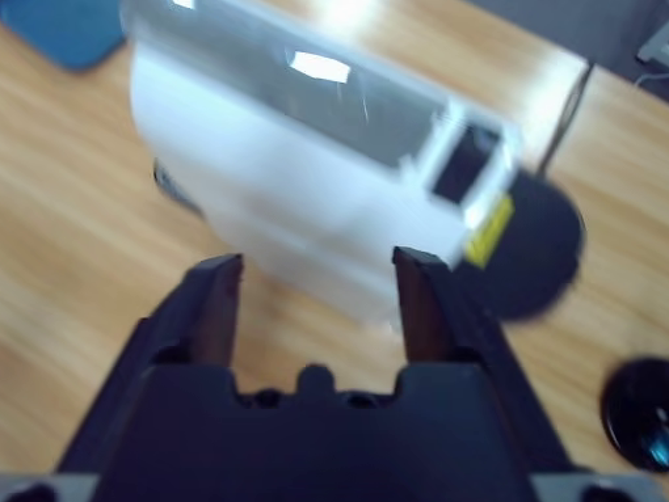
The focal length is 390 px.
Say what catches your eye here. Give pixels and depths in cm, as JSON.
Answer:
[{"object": "machine", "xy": [306, 184], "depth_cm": 19.9}]

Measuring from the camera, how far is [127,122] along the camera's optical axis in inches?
16.58

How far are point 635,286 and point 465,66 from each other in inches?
12.02

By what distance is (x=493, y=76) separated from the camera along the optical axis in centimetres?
47.7

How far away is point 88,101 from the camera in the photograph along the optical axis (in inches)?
16.73

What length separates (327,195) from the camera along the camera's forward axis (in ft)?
0.650

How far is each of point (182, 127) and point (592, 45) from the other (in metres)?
1.786

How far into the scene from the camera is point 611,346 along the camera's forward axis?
15.43 inches

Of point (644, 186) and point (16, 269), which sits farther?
point (644, 186)

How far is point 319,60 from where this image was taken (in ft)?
0.647

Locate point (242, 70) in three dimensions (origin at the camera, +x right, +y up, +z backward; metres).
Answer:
(-0.044, 0.086, -0.191)

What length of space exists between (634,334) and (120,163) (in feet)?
1.823

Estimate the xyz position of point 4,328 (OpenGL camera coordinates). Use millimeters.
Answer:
(-310, -72, -345)

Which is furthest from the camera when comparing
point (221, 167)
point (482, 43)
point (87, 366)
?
point (482, 43)

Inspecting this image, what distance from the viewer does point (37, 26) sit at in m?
0.448

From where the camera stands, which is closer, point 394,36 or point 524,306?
point 524,306

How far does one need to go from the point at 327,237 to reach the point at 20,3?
526 millimetres

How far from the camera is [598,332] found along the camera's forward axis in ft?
1.297
